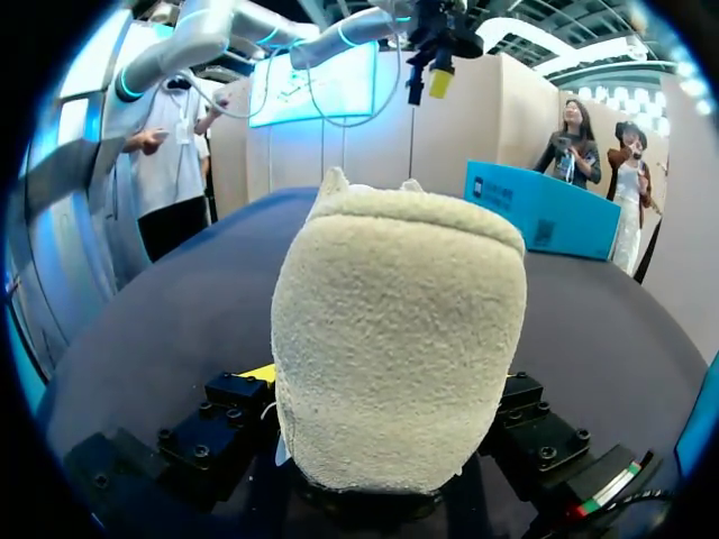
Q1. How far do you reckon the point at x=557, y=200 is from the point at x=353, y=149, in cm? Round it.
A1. Roughly 168 cm.

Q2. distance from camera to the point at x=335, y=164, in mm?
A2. Close to 1724 mm.

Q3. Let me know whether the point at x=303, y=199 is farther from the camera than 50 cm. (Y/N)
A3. Y.

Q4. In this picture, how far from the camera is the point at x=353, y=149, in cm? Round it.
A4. Maybe 166 cm.

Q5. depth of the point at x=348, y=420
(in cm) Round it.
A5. 5 cm.

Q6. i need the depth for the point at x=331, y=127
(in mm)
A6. I'd say 1551 mm.

